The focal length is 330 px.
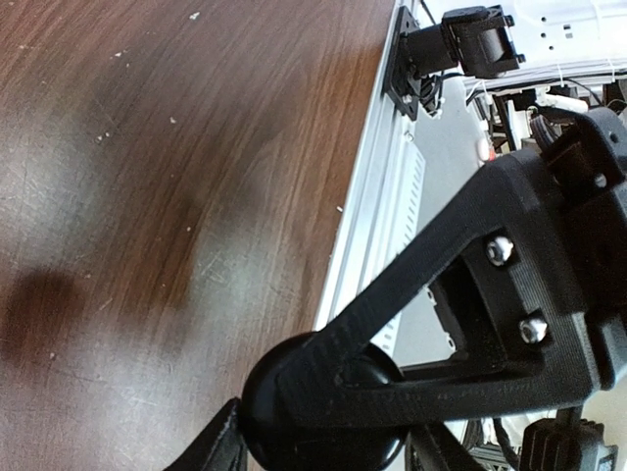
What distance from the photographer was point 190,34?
0.536ft

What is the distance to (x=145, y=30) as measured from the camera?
0.141 metres

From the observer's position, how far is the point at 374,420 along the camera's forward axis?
7.2cm

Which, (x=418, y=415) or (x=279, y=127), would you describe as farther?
(x=279, y=127)

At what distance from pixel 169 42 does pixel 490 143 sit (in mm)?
829

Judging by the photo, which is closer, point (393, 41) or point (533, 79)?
point (393, 41)

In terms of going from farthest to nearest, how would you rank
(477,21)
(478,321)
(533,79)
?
1. (533,79)
2. (477,21)
3. (478,321)

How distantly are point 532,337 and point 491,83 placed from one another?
2.285 feet

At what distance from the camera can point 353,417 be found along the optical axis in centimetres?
7.3

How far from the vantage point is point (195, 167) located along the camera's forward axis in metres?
0.173

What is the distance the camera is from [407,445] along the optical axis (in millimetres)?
87

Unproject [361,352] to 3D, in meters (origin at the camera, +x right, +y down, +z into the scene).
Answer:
(0.010, 0.028, 0.084)

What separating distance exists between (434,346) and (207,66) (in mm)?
420

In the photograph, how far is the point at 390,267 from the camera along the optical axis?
0.254ft

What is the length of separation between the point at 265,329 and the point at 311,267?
0.059 metres

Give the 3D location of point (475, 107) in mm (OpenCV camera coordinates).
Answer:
(364, -327, 679)

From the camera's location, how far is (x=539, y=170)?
7.0cm

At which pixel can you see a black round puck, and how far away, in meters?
(321, 449), 0.079 meters
